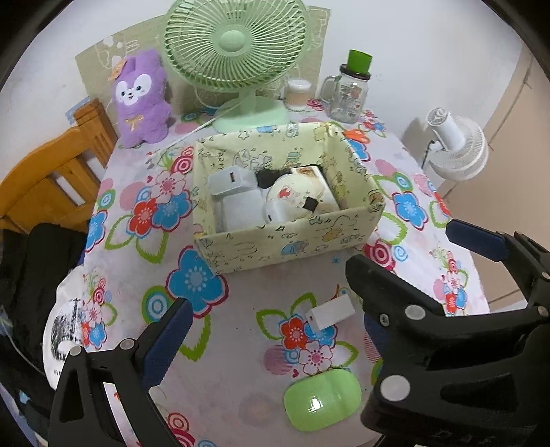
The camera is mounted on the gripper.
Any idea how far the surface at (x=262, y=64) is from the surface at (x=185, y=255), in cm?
29.8
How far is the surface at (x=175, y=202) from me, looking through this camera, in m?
0.307
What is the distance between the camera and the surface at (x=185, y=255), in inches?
10.6
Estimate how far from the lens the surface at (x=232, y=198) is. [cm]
26.8
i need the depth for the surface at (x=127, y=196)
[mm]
311
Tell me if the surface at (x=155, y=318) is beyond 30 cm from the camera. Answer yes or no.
No
